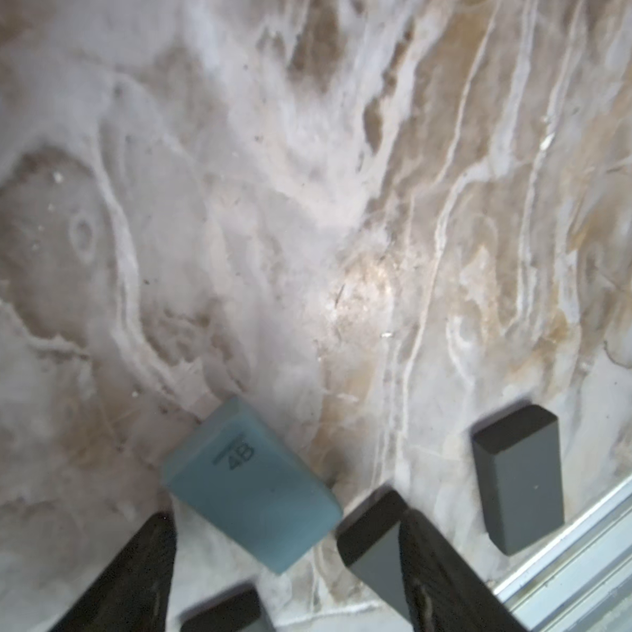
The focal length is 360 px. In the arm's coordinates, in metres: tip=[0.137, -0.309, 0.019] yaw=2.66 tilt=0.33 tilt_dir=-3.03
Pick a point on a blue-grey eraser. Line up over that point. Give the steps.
Blue-grey eraser: at (231, 471)
Spot straight below the gripper: (288, 529)
Error right in the image ~ -0.014 m
Error up in the image ~ 0.020 m
Image right, in the arm's axes = (cos(yaw), sin(yaw)) = (cos(2.66), sin(2.66)) = (-0.886, 0.463)
Image up, in the arm's axes = (-sin(yaw), cos(yaw)) = (-0.463, -0.886)
Move = error right * image right + error up * image up = -0.014 * (-0.886, 0.463) + 0.020 * (-0.463, -0.886) = (0.003, -0.024) m
New position = tip + move = (0.137, -0.309) + (0.003, -0.024) = (0.140, -0.333) m
Distance to move = sqrt(0.003**2 + (-0.024)**2) = 0.024 m
Already lined up (within 0.02 m)? 0.024 >= 0.02, so no
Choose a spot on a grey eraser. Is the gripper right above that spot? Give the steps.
Grey eraser: at (517, 454)
Spot straight below the gripper: (288, 529)
Error right in the image ~ 0.072 m
Error up in the image ~ 0.009 m
Image right, in the arm's axes = (cos(yaw), sin(yaw)) = (cos(2.66), sin(2.66)) = (-0.886, 0.463)
Image up, in the arm's axes = (-sin(yaw), cos(yaw)) = (-0.463, -0.886)
Move = error right * image right + error up * image up = 0.072 * (-0.886, 0.463) + 0.009 * (-0.463, -0.886) = (-0.068, 0.025) m
New position = tip + move = (0.137, -0.309) + (-0.068, 0.025) = (0.069, -0.284) m
Distance to move = sqrt((-0.068)**2 + 0.025**2) = 0.072 m
Lined up (within 0.02 m)? 0.072 >= 0.02, so no
